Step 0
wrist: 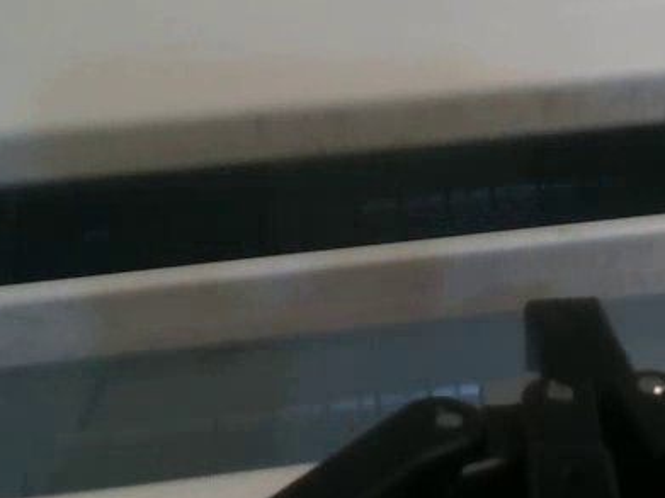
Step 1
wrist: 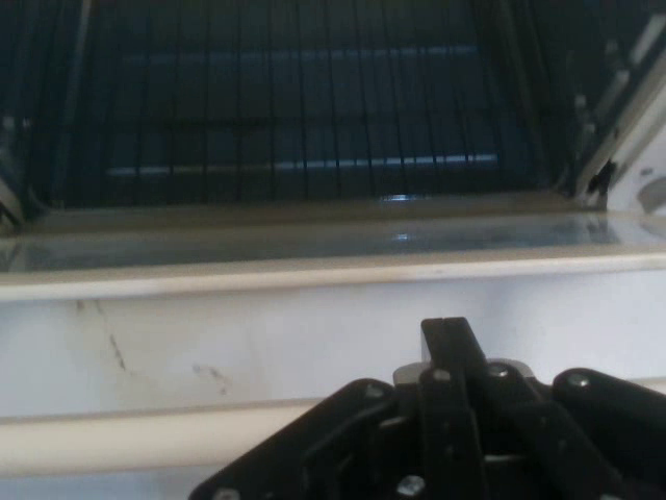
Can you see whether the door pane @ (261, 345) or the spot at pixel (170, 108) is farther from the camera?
The spot at pixel (170, 108)
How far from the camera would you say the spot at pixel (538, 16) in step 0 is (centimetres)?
Approx. 20.1 cm
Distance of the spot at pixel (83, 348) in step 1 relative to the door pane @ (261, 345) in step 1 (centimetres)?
Approx. 11.5 cm
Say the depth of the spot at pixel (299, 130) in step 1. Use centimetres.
Approx. 48.2 cm
